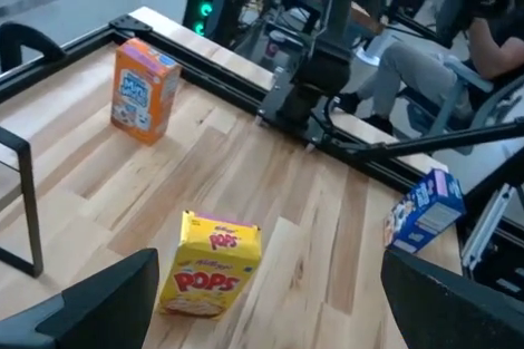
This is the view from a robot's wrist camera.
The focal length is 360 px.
In the wrist camera image, what side-to-side and up-down translation aligns the tool tip with the orange box at x=146, y=76? No need to be exact. Tell me briefly. Answer: 13 centimetres to the left and 5 centimetres up.
Would a 29 centimetres advance of the TCP along its approach vector fall short of the yellow cereal box at x=219, y=255? Answer: no
Do I correct left or right to get aligned with the yellow cereal box at x=219, y=255? Tell me briefly. Answer: Going by the photo, left.
how far till the fingertips are even with the orange box at x=146, y=76
No need to be exact. Tell me briefly. Answer: Looks like 38 centimetres.
